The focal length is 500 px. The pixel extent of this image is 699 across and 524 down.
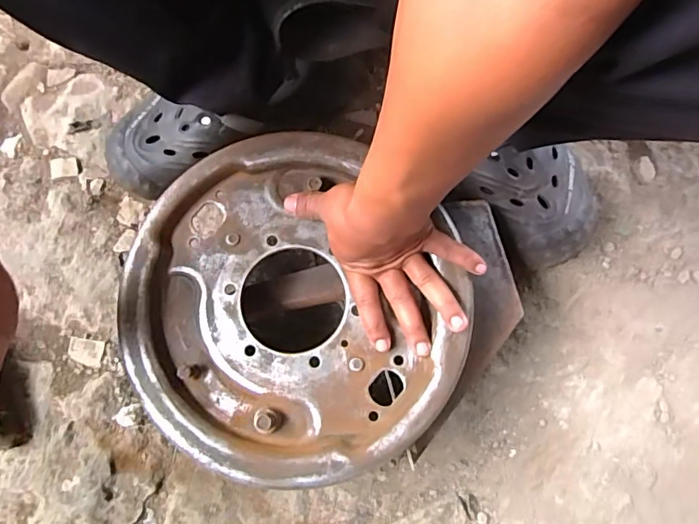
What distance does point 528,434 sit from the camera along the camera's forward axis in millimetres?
506

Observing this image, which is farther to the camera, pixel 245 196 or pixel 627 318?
pixel 627 318

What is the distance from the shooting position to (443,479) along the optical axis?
49.2 centimetres

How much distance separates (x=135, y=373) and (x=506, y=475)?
361 millimetres

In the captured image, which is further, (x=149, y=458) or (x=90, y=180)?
(x=90, y=180)

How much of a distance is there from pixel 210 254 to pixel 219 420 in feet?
0.47

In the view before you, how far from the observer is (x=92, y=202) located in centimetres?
56.1

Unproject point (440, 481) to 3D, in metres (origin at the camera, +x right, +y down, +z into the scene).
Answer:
(0.088, 0.214, 0.492)

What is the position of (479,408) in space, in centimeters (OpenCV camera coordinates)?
(13.1, 14.8, 51.0)

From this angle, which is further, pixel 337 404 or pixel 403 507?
pixel 403 507

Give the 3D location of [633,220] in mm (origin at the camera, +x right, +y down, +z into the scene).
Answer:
(309, -45, 548)

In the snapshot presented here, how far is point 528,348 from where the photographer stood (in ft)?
1.72

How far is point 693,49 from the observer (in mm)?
171

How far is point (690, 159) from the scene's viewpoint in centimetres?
55.4

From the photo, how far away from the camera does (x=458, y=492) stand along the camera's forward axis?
489 millimetres

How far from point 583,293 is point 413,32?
1.337 feet

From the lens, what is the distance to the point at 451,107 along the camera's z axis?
0.702ft

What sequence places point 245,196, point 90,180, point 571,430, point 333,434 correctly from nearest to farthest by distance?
point 333,434 < point 245,196 < point 571,430 < point 90,180

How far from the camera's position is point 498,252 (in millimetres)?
465

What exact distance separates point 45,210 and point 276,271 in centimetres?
26.7

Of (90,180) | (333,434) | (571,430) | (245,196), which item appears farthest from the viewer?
(90,180)

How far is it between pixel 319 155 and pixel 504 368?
0.29 m

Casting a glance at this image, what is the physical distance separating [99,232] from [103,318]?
0.10 m
